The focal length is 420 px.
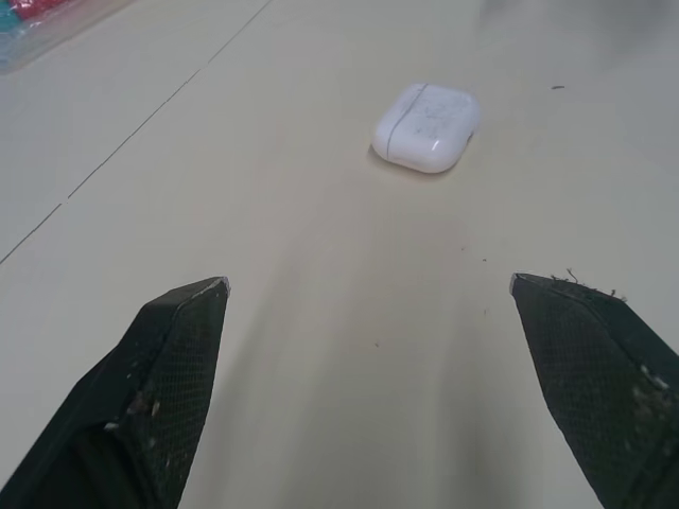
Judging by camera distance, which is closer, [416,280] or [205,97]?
[416,280]

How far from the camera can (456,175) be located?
0.207 meters

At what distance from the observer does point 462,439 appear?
0.420 ft

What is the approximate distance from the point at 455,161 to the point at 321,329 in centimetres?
10.9

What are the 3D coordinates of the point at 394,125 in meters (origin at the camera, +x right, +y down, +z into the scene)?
(0.027, -0.065, 0.206)

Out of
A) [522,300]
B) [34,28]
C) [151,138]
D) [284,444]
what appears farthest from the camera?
[34,28]

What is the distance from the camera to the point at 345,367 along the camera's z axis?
15.2cm

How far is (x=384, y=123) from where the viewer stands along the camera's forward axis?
0.682ft

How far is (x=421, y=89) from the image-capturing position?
221 mm

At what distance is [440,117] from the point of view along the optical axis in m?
0.206

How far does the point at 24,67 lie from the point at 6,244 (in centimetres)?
21.7

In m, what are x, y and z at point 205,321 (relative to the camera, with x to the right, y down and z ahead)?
(-0.028, 0.014, 0.085)

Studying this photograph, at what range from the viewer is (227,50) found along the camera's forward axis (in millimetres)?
320

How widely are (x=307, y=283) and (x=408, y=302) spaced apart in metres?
0.044

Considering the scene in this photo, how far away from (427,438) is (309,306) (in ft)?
0.221

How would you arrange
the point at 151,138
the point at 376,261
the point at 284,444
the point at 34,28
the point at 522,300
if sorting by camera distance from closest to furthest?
the point at 522,300 < the point at 284,444 < the point at 376,261 < the point at 151,138 < the point at 34,28

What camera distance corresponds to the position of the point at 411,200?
7.89 inches

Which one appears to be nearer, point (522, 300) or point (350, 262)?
point (522, 300)

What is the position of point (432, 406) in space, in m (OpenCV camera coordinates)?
(0.030, 0.050, 0.137)

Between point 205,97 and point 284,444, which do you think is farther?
point 205,97

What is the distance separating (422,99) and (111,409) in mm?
204

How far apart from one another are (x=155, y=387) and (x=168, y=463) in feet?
0.046

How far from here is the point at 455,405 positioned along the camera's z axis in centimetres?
13.5
